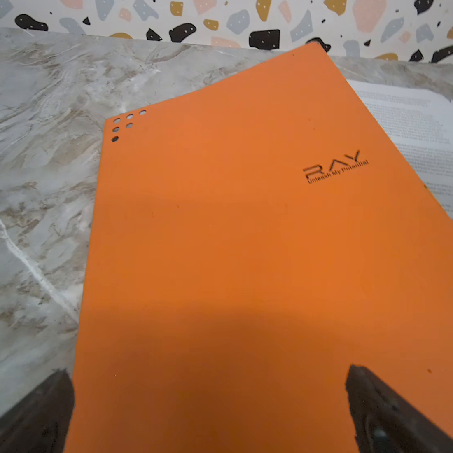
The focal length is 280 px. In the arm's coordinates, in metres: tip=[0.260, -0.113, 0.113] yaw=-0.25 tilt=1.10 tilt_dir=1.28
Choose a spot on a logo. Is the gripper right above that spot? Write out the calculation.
Logo: at (343, 164)
Where the gripper would land: (199, 409)
Offset right in the image ≈ 0.096 m
Offset up in the image ≈ 0.133 m
Image right, in the arm's axes = (cos(yaw), sin(yaw)) = (cos(-0.25), sin(-0.25)) = (0.969, -0.247)
Image up, in the arm's axes = (-sin(yaw), cos(yaw)) = (0.247, 0.969)
Move = offset right · image right + offset up · image up = 0.096 · (0.969, -0.247) + 0.133 · (0.247, 0.969) = (0.126, 0.105) m
Goal = tip + move = (0.260, -0.113) + (0.126, 0.105) = (0.386, -0.008) m
Distance to move = √(0.126² + 0.105²) = 0.164 m
Lined up (within 0.02 m)? 0.164 ≥ 0.02, so no
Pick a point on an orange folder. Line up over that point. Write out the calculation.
Orange folder: at (282, 262)
Where the gripper would land: (199, 409)
Offset right in the image ≈ 0.050 m
Offset up in the image ≈ 0.072 m
Image right, in the arm's axes = (cos(yaw), sin(yaw)) = (cos(-0.25), sin(-0.25)) = (0.969, -0.247)
Image up, in the arm's axes = (-sin(yaw), cos(yaw)) = (0.247, 0.969)
Move = offset right · image right + offset up · image up = 0.050 · (0.969, -0.247) + 0.072 · (0.247, 0.969) = (0.066, 0.057) m
Goal = tip + move = (0.260, -0.113) + (0.066, 0.057) = (0.326, -0.056) m
Distance to move = √(0.066² + 0.057²) = 0.087 m
Lined up already (within 0.02 m)? 0.087 ≥ 0.02, so no
